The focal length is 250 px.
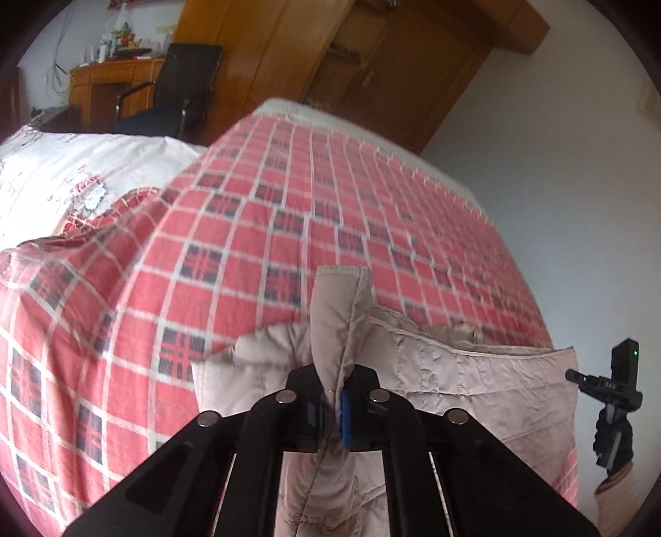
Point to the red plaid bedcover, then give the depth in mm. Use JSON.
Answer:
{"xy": [256, 231], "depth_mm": 305}

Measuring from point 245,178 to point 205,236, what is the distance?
0.475 feet

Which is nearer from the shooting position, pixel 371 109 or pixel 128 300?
pixel 128 300

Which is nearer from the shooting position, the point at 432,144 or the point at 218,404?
the point at 218,404

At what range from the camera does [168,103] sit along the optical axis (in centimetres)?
112.9

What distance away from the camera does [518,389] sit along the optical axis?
11.58 inches

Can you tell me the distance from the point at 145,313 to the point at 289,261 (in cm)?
17.4

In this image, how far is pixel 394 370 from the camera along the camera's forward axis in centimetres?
24.1

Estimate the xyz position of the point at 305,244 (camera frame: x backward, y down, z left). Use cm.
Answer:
(-32.6, -4.6, 3.3)

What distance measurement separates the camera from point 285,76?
126.1 centimetres

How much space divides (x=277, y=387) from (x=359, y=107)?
242.2 centimetres

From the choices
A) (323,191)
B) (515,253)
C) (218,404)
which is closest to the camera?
(218,404)

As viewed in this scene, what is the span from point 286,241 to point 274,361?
16.8 cm

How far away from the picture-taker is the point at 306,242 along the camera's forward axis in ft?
1.078

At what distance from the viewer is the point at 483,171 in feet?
4.789

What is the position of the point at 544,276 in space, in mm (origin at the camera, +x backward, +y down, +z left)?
(-958, -17, -1102)

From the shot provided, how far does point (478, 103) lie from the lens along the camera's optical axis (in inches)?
58.80

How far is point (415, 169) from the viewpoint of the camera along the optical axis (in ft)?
2.392
